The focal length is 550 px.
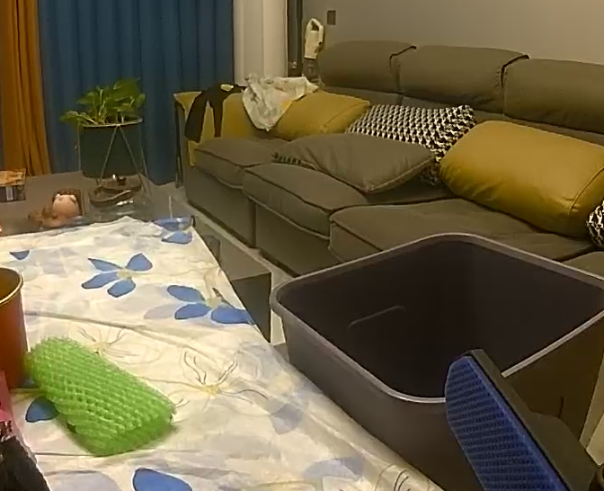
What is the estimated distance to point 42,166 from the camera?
311.9 cm

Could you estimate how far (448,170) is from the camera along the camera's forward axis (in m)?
1.933

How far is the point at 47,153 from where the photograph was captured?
3.115m

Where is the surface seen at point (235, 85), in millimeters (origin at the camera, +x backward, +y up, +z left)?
(-3039, 900, 361)

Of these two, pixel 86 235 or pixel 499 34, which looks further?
pixel 499 34

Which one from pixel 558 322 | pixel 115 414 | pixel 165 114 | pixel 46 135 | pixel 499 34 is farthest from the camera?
pixel 165 114

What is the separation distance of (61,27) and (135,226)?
281.4 cm

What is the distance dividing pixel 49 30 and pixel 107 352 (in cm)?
311.8

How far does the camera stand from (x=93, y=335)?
1.546 feet

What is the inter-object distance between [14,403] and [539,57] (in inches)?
88.74

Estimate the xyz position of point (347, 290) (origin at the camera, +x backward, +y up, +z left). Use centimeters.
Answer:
(-52.5, -4.3, -4.3)

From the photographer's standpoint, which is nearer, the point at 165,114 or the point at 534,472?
the point at 534,472

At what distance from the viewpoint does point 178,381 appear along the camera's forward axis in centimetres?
41.7

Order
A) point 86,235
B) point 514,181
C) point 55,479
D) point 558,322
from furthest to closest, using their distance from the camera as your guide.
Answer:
1. point 514,181
2. point 86,235
3. point 558,322
4. point 55,479

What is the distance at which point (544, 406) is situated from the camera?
0.364 m

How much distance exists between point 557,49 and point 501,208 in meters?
0.789

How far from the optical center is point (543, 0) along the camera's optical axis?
196.3 cm

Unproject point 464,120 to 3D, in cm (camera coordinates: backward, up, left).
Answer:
(-203.1, 46.2, -63.0)

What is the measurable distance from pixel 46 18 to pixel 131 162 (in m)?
2.086

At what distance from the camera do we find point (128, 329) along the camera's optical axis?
1.612ft

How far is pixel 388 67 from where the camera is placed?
8.483ft

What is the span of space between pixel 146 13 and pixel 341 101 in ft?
4.857
